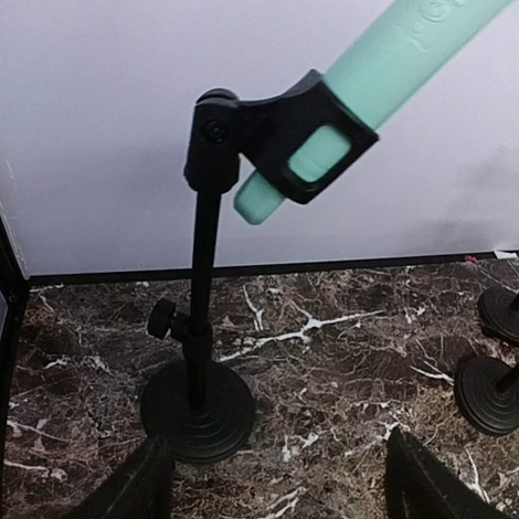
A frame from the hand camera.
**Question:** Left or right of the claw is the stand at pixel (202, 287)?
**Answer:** left

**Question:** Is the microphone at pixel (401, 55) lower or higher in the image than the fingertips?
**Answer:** higher

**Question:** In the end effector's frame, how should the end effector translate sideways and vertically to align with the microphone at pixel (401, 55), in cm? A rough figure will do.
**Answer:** right 5, up 11

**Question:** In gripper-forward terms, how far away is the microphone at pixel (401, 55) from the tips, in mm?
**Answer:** 79

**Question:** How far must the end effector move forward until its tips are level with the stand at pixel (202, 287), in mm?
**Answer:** 130

